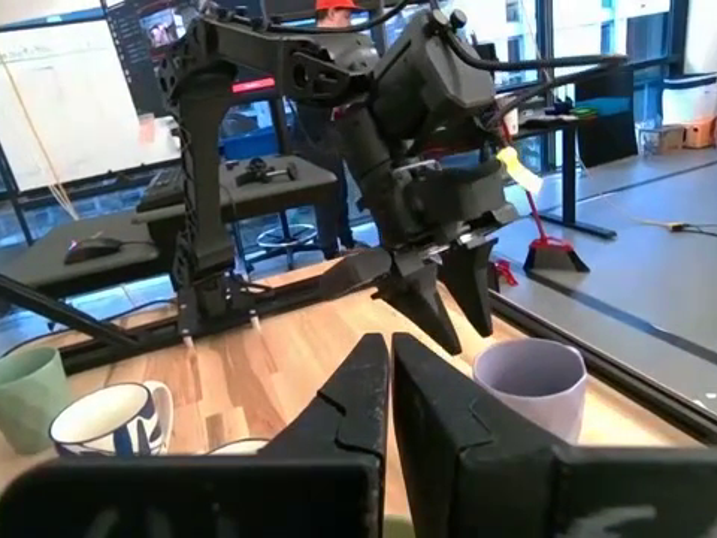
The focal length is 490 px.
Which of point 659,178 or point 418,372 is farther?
point 659,178

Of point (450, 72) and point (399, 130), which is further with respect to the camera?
point (399, 130)

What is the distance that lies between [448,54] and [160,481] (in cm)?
35.0

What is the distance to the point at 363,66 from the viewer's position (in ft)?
1.282

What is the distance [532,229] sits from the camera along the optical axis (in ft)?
11.567

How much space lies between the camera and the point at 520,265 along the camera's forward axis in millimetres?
3007

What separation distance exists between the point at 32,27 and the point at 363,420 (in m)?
3.531

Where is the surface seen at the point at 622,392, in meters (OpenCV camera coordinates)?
(0.269, 0.126, 0.502)

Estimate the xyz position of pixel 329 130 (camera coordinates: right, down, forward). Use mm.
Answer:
(-24, -114, 402)

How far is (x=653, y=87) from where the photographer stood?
4.682 metres

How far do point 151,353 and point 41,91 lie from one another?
9.391ft

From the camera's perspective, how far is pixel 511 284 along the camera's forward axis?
278.6cm

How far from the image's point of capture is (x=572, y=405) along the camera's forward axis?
36.8 centimetres

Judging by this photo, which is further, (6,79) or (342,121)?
(6,79)

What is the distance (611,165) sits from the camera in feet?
15.213

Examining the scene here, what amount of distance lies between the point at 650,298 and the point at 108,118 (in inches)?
126.44

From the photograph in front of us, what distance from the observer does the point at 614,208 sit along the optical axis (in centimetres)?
362.5

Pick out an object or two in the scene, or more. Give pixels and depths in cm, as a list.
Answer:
- mug (532, 384): 43.4 cm
